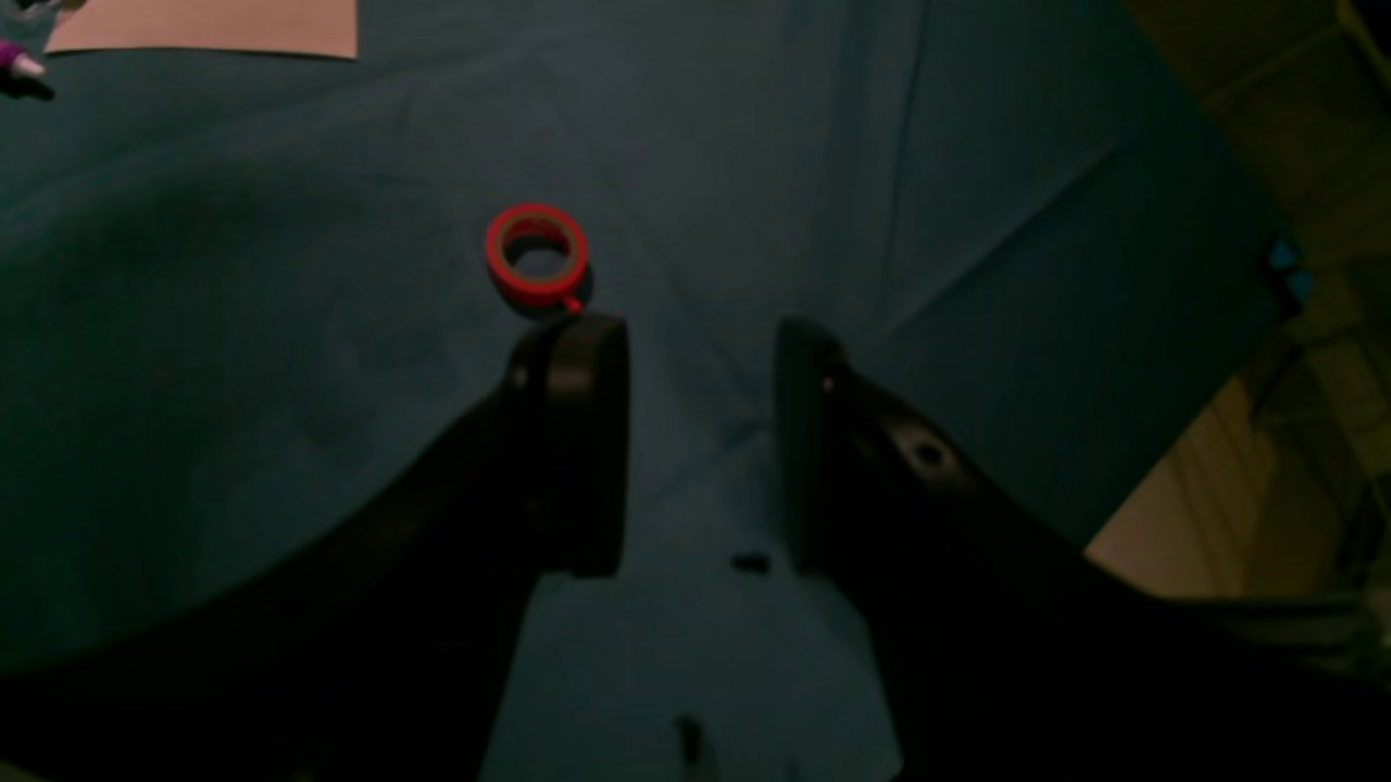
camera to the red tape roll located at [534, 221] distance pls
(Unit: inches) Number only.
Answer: 10.9
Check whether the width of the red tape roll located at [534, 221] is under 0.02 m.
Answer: no
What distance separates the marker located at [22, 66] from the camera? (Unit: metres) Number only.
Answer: 0.234
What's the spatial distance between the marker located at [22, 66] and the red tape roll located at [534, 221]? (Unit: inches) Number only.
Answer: 8.2
